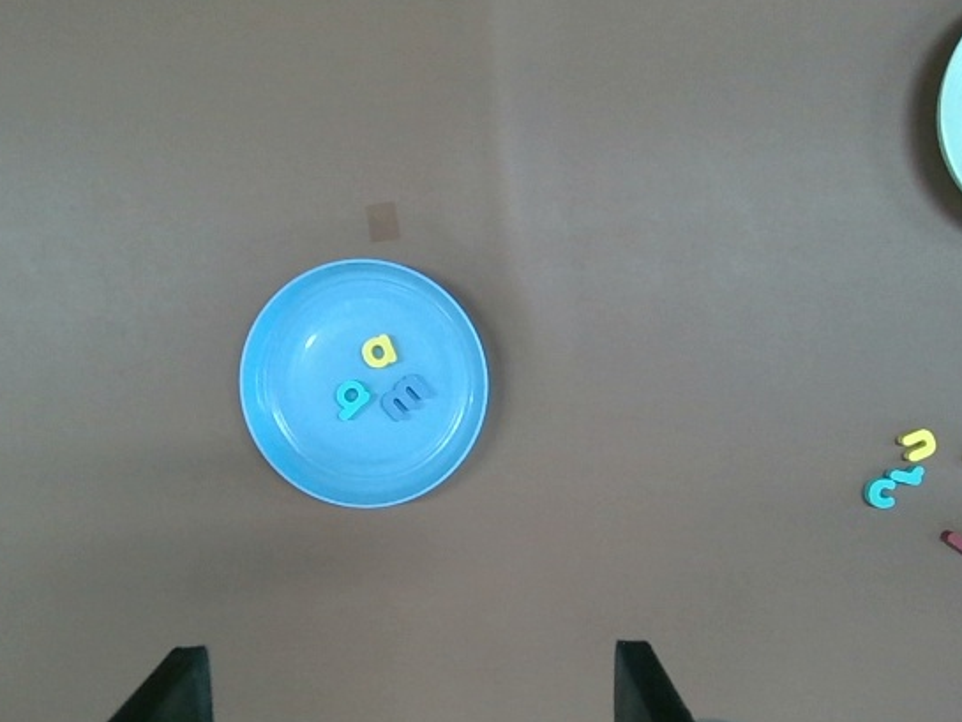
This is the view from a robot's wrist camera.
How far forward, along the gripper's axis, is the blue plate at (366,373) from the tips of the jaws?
It's 40.1 centimetres.
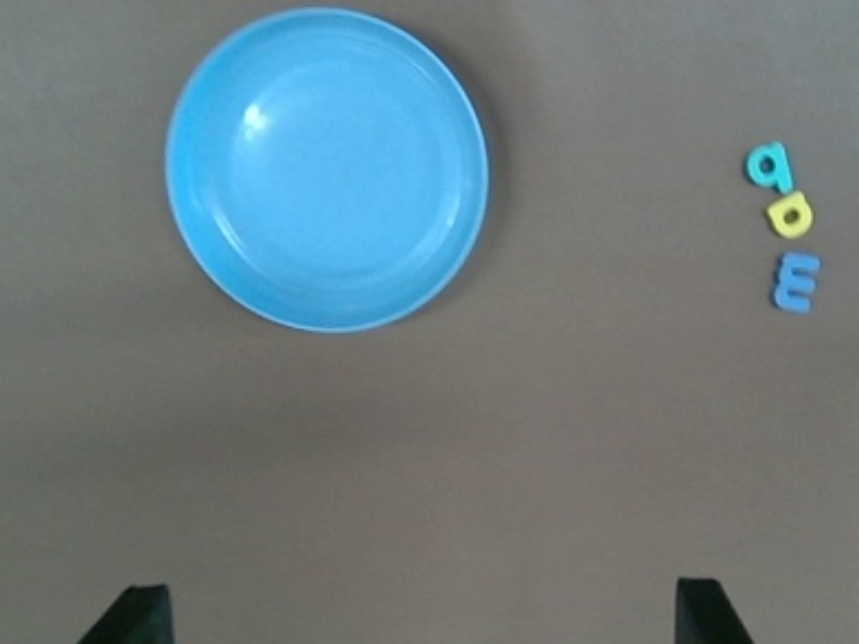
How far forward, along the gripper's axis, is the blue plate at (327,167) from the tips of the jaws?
It's 38.3 centimetres.
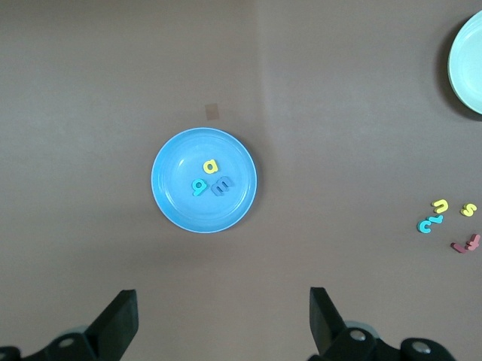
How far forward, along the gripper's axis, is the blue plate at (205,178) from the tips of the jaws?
It's 40.3 centimetres.
